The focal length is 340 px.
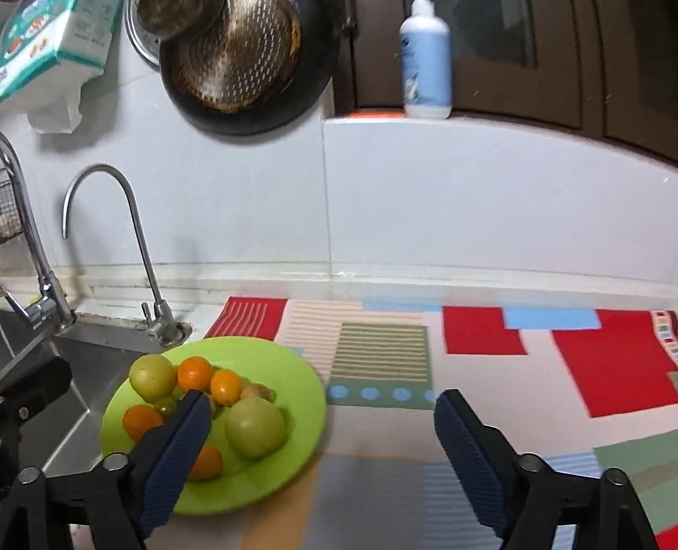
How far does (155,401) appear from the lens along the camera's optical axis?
274 mm

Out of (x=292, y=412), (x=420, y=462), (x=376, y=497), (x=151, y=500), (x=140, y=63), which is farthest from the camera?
(x=140, y=63)

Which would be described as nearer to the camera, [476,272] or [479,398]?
[479,398]

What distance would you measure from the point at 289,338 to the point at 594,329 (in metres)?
0.422

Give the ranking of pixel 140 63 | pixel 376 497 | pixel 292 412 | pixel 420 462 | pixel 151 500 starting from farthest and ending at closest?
1. pixel 140 63
2. pixel 292 412
3. pixel 420 462
4. pixel 376 497
5. pixel 151 500

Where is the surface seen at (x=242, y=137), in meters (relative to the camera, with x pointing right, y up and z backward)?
(-0.120, 0.177, -0.397)

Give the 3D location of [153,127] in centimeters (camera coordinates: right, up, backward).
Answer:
(-26.1, 21.7, -39.9)

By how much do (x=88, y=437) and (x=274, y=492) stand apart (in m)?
0.237

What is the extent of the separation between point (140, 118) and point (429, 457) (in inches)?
21.60

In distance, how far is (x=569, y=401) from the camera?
28.0 cm

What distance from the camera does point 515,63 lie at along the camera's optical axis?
0.364 metres

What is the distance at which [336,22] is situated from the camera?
32.1 cm

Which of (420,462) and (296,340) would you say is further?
(296,340)

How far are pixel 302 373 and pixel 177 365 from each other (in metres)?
0.145

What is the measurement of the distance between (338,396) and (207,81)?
0.379 metres

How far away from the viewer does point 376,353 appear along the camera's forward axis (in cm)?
37.5

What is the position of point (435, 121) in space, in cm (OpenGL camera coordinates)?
(11.4, 18.2, -36.0)

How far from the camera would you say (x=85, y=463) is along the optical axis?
0.233 meters

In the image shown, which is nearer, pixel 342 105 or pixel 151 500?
pixel 151 500

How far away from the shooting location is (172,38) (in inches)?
11.16

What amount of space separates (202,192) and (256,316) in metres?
0.190

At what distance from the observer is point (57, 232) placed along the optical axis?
19.92 inches

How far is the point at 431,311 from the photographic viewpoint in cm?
43.2
